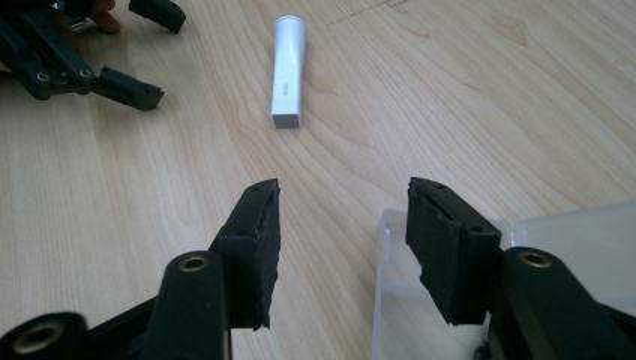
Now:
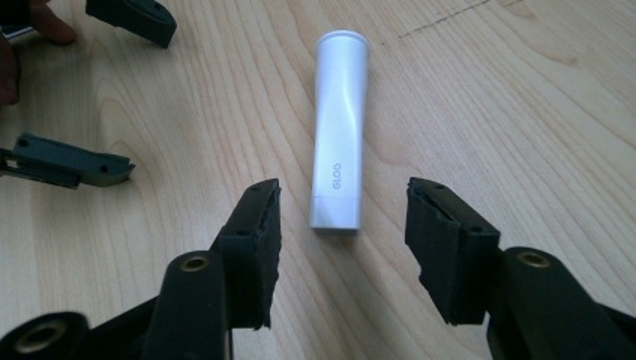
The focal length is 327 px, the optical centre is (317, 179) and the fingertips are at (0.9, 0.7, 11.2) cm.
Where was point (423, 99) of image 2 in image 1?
[341, 58]
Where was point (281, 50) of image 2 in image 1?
[253, 33]
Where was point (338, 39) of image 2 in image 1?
[286, 21]
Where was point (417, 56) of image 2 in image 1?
[338, 34]
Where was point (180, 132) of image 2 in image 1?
[189, 80]
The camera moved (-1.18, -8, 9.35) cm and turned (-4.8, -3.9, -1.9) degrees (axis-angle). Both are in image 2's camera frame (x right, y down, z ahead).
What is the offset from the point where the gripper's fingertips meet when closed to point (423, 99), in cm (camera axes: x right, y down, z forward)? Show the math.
Same point in image 1: (341, 58)
Lens distortion: small
Without the rotation = (341, 58) rotated by (4.8, 3.9, 1.9) degrees = (369, 26)
Shift in y = 26 - 99 = -73 px
Pixels from centre = 26 - 179 = -153 px
Depth = (focal length * move down - pixels from centre * move ahead) / shift = (327 * (-8) - (-153) * 9.35) / (-73) = (-2616 - (-1430.55)) / (-73) = -1185.45 / (-73) = 16.2 cm
Right of the camera = (x - centre x) * depth / focal length = (423 - 317) * 16.2 / 327 = 5.3 cm
Down from the camera = (y - centre y) * depth / focal length = (99 - 179) * 16.2 / 327 = -4.0 cm
From the fingertips = (right, down, depth) - fingertips = (5.3, -4.0, 16.2) - (0.9, 0.7, 11.2) = (4.4, -4.7, 5.0) cm
Between the fingers? no
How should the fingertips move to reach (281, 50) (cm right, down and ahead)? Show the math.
Same point in image 1: (253, 33)
Lens distortion: small
Without the rotation = (253, 33) rotated by (4.8, 3.9, 1.9) degrees = (279, -1)
Shift in y = -1 - 50 = -51 px
Pixels from centre = -1 - 179 = -180 px
Depth = (focal length * move down - pixels from centre * move ahead) / shift = (327 * (-8) - (-180) * 9.35) / (-51) = (-2616 - (-1683)) / (-51) = -933 / (-51) = 18.3 cm
Right of the camera = (x - centre x) * depth / focal length = (281 - 317) * 18.3 / 327 = -2.0 cm
Down from the camera = (y - centre y) * depth / focal length = (50 - 179) * 18.3 / 327 = -7.2 cm
From the fingertips = (right, down, depth) - fingertips = (-2.0, -7.2, 18.3) - (0.9, 0.7, 11.2) = (-2.9, -7.9, 7.1) cm
Between the fingers? no
